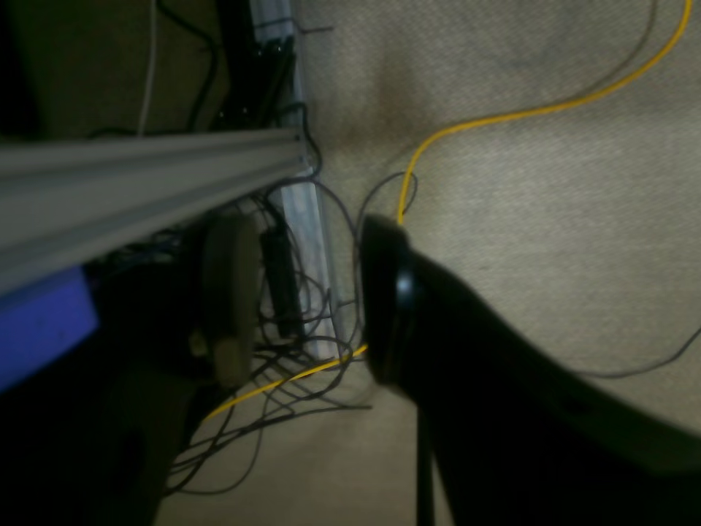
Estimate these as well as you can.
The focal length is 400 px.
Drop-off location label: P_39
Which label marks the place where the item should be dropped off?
The item should be dropped off at P_39.
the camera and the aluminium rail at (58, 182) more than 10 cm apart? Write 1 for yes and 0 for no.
1
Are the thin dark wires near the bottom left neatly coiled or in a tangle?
They are in a loose, messy tangle.
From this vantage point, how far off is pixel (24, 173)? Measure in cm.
17.4
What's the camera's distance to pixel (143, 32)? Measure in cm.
66.5
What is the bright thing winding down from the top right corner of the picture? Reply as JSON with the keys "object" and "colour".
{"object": "cable", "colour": "yellow"}
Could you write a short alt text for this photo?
A dim, blurry view past dark gripper fingers of metal rails and loose cables on a greyish-beige surface.
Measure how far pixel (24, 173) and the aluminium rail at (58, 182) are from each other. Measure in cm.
1.8
